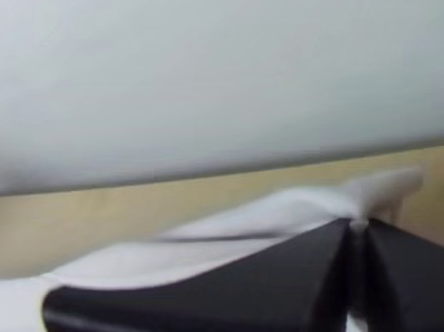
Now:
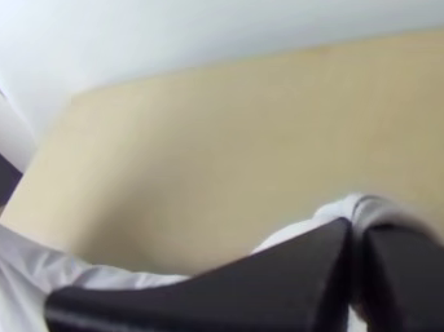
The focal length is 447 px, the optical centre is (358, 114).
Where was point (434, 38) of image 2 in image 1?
[216, 190]
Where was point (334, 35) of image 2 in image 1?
[110, 169]
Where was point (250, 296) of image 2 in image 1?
on the gripper
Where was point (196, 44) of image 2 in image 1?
out of view
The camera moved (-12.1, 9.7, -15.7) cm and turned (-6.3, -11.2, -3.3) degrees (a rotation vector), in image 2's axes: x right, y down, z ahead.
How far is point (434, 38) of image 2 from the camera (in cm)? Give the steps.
Same point in image 1: (216, 190)
Lens distortion: too large to triangulate
Depth by eye ≈ 46.7 cm
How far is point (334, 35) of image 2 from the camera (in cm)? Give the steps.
Same point in image 1: (110, 169)
Lens distortion: too large to triangulate
Depth by eye ≈ 55.3 cm
